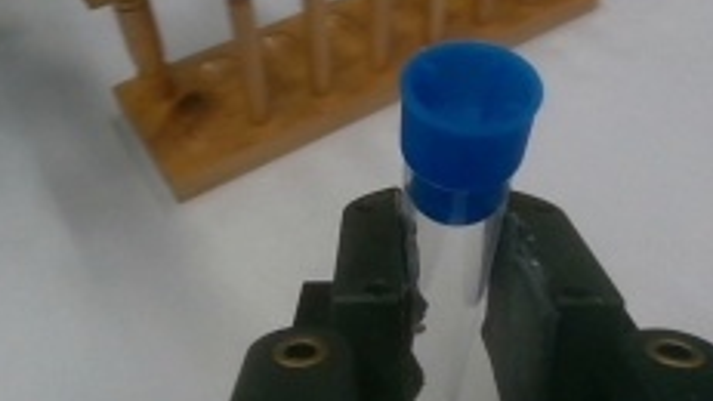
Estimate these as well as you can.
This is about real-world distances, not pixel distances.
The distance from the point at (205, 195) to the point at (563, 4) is 200 millimeters.
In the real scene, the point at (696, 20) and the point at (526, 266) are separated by 326 millimeters, point to point.
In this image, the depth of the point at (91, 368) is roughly 233 millimeters.
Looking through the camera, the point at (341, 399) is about 63 millimeters away.
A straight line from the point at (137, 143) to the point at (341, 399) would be 260 millimeters long.
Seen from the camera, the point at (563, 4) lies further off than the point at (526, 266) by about 253 millimeters.
